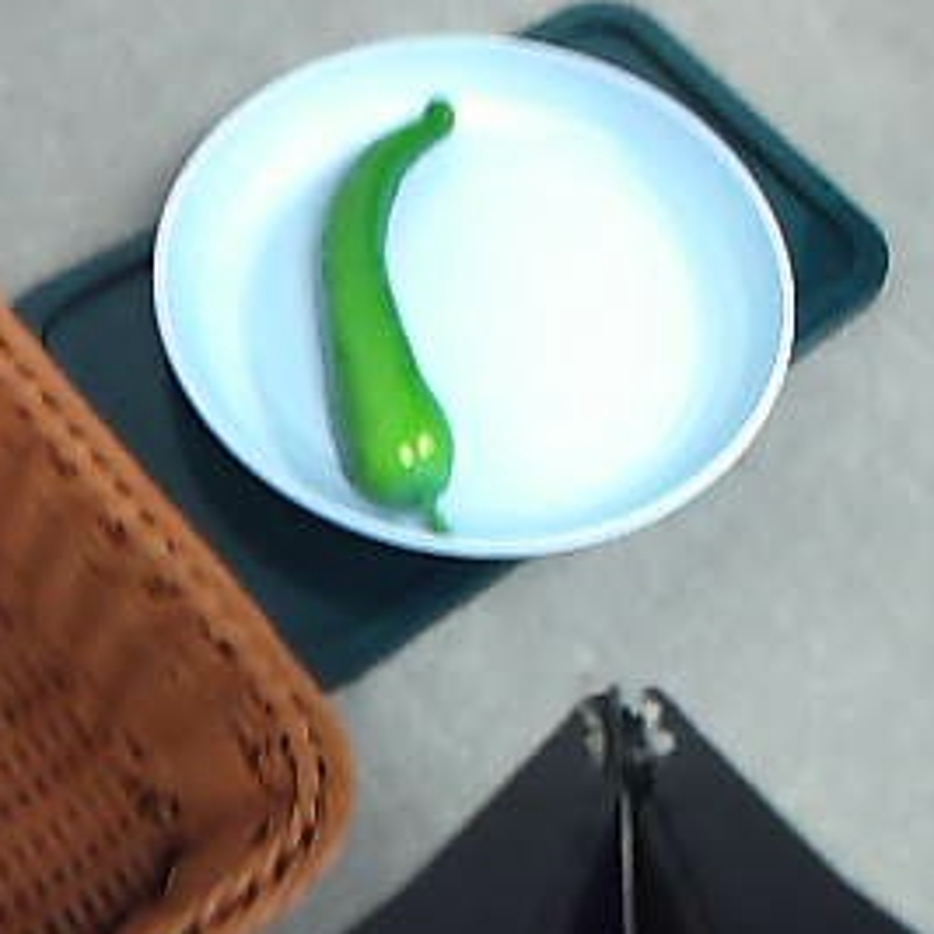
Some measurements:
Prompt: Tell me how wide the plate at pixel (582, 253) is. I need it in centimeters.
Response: Approx. 20.4 cm

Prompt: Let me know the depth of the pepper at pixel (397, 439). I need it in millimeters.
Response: Approx. 471 mm

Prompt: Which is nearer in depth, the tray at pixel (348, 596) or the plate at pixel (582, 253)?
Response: The tray

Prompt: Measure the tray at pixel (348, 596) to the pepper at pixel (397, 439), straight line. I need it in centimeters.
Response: Approx. 4.8 cm

